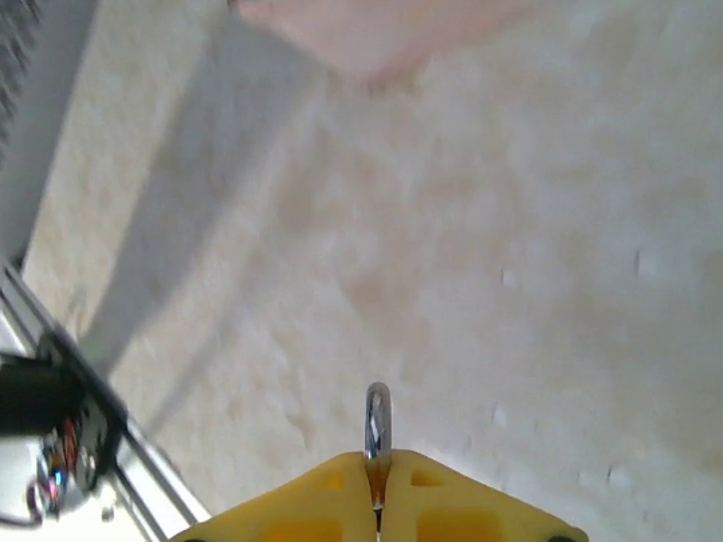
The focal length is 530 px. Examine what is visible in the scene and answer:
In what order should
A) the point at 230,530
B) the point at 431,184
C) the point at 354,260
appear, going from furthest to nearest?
the point at 354,260 → the point at 431,184 → the point at 230,530

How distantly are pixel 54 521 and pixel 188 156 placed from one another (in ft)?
1.148

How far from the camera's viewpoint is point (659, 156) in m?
0.182

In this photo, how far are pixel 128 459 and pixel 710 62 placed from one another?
0.426 m

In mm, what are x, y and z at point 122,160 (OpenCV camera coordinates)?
(-223, -103, 496)

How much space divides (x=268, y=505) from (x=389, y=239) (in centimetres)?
19.5

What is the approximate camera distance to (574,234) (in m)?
0.197

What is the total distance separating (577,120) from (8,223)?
72.4cm

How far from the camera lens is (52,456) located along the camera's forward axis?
46.0 cm

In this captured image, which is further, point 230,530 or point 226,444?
point 226,444

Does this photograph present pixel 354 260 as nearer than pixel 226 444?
Yes

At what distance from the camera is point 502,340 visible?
21.0 cm

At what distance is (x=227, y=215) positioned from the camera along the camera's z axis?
0.359m

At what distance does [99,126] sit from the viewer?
21.65 inches

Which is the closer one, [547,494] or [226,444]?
[547,494]

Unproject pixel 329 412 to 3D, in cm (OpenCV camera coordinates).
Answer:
(-1.6, 7.2, 26.6)

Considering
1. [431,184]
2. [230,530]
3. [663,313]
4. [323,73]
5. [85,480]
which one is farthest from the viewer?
[85,480]

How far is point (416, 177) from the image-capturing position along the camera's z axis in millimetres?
254

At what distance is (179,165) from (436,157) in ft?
0.817

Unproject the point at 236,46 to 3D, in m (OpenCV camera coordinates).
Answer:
(-0.091, -0.164, 0.388)

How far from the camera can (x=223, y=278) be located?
1.150 feet

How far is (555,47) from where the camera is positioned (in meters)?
0.216

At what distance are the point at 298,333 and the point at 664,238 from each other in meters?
0.185
